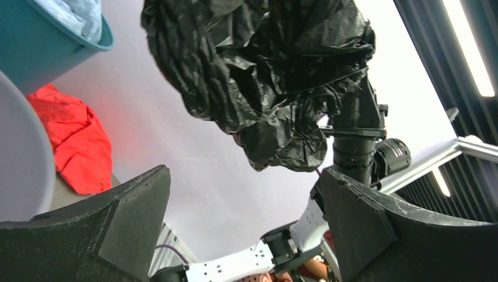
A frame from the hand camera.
Measured from the fingertips, the teal-green bin located at <44, 49> is 44 cm away.
To line the gripper up with the trash bin located at <26, 155>, it needs to move 20 cm left.
